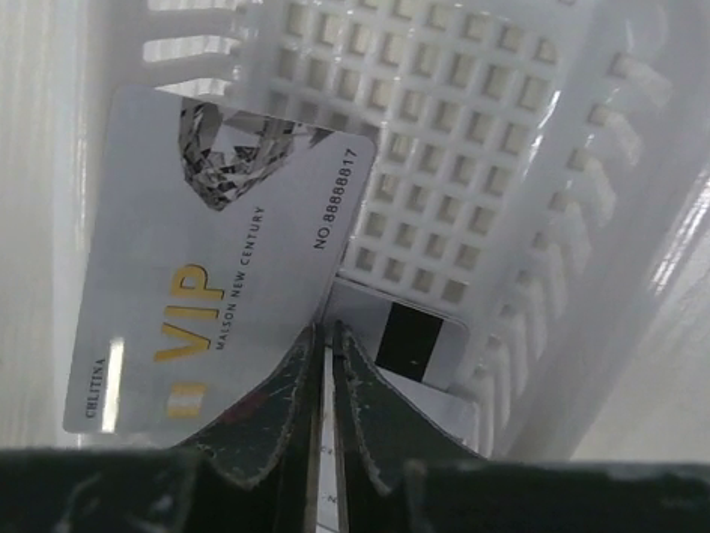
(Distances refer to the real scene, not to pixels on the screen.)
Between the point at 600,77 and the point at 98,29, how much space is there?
0.11 metres

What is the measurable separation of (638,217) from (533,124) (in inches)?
1.13

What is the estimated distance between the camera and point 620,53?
0.11 m

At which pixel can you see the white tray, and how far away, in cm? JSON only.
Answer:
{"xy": [644, 73], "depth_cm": 10.9}

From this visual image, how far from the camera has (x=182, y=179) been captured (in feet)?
0.41

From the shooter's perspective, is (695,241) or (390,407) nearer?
(390,407)

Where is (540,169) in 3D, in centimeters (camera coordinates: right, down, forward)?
(3.8, -2.0, 12.1)

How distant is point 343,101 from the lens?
12.7cm

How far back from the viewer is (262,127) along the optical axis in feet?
0.41

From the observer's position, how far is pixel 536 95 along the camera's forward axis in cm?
11.6

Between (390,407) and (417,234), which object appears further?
(417,234)

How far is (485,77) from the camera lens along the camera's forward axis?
0.385 ft

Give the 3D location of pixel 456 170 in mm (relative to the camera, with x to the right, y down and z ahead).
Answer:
(22, -20, 126)

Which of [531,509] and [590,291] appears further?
[590,291]

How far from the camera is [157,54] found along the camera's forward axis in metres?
0.14

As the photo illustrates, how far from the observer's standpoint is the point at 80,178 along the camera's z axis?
0.514 ft

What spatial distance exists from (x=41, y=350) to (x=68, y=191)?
6.6 centimetres

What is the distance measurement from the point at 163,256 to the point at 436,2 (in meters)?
0.08
